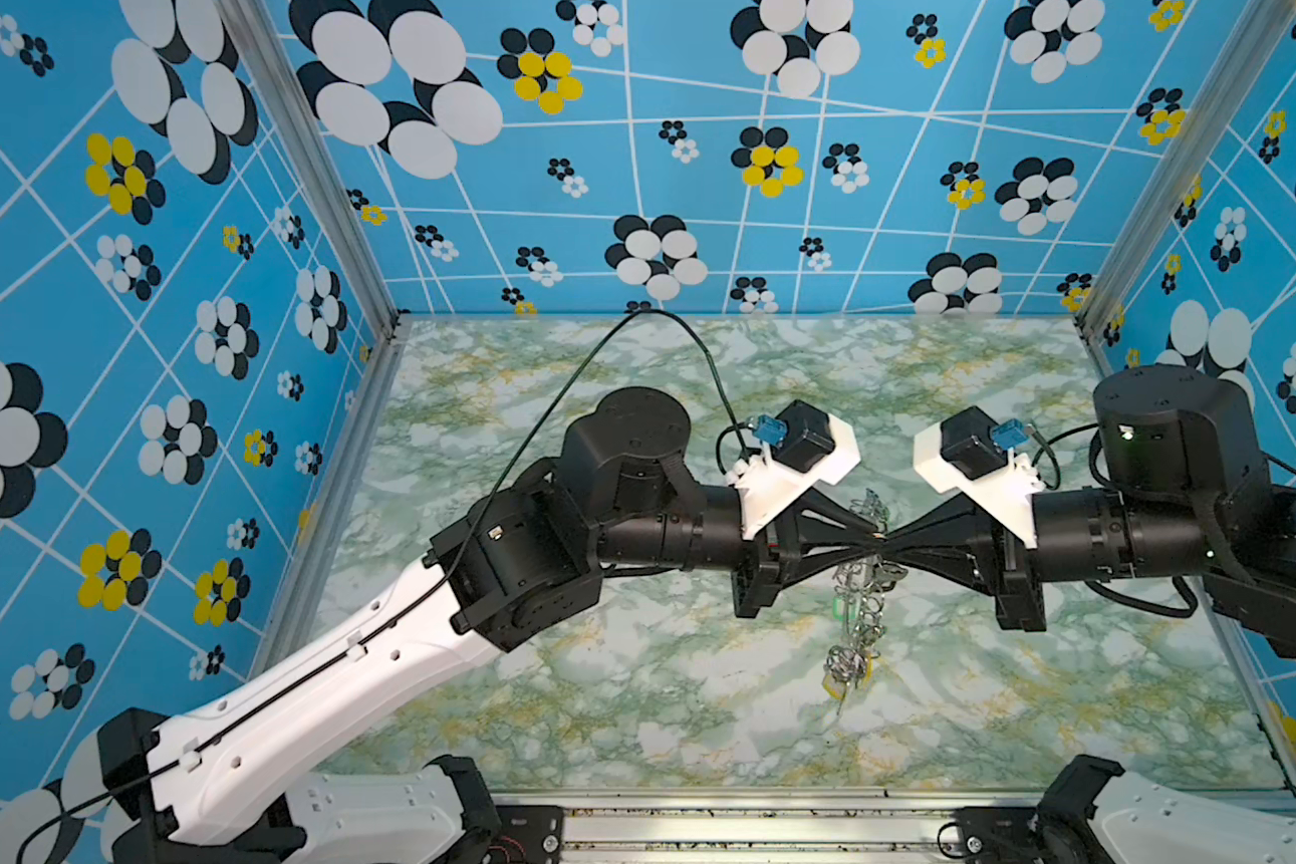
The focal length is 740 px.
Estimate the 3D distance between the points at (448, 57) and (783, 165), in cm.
46.4
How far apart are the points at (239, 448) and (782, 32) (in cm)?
83.0
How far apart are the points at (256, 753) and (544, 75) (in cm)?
81.6
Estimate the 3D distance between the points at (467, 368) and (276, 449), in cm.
29.4
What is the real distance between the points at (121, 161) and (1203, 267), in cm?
127.6
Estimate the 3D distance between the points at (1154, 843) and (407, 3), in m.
1.115
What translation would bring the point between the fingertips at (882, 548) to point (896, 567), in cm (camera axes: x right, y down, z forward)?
1.3, 1.6, 0.9
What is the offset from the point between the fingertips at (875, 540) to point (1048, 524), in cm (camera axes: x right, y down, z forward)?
9.0, -2.4, -6.6
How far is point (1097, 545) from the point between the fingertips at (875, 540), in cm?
13.9
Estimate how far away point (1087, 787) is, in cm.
65.6
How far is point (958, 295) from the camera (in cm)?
123.6
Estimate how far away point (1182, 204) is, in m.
1.038
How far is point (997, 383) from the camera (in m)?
1.141
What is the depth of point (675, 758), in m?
0.807
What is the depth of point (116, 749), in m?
0.401
